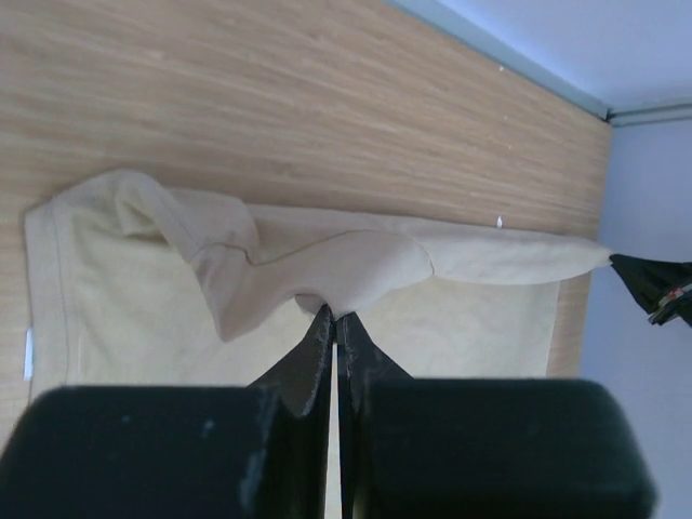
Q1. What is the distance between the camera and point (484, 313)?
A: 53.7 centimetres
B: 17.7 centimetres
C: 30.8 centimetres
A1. A: 53.7 centimetres

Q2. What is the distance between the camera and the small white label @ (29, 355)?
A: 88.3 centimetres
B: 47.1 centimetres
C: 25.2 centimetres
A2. C: 25.2 centimetres

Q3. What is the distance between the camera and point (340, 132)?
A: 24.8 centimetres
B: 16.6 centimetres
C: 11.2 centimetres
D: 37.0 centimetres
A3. D: 37.0 centimetres

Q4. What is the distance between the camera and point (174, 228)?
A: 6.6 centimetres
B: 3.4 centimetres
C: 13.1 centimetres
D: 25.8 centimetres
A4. D: 25.8 centimetres

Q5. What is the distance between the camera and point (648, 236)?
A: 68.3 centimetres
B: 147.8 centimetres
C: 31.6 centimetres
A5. A: 68.3 centimetres

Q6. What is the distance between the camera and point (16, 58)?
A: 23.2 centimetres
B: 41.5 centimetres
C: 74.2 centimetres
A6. A: 23.2 centimetres

